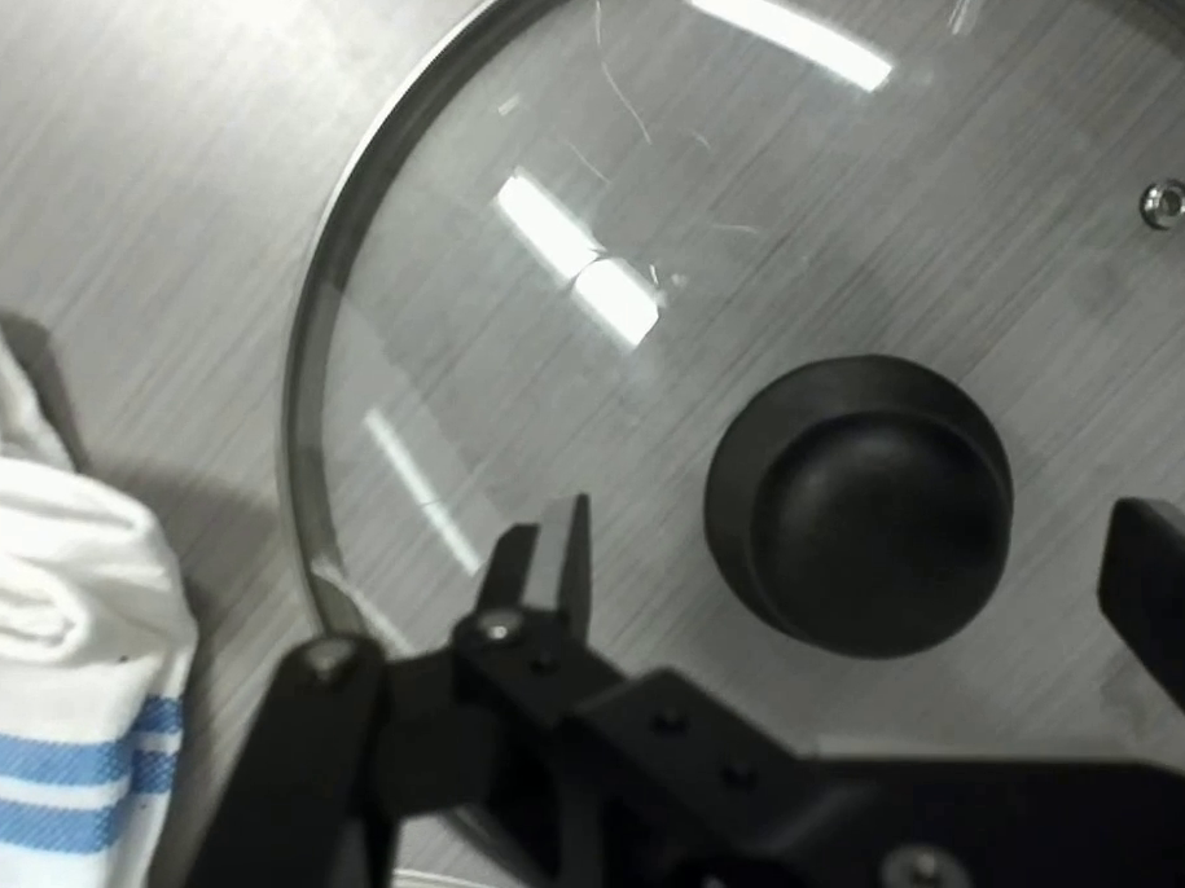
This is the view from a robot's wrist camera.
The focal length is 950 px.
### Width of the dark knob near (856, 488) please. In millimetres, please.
55 mm

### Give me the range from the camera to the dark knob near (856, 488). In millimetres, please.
158 mm

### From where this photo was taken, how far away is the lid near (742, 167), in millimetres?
207 mm

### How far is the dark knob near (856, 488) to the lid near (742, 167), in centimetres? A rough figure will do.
8 cm

